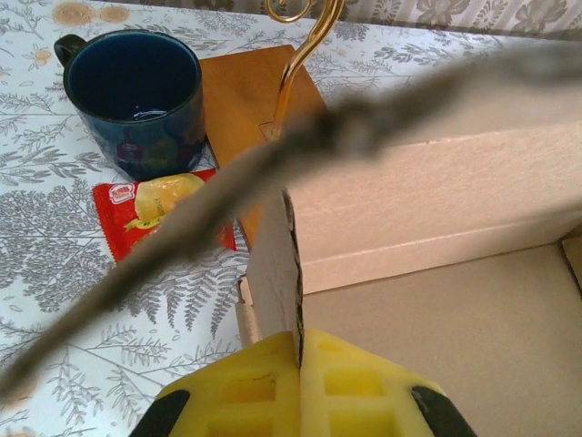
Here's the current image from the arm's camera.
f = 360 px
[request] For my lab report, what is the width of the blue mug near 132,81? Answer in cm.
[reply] 7.9
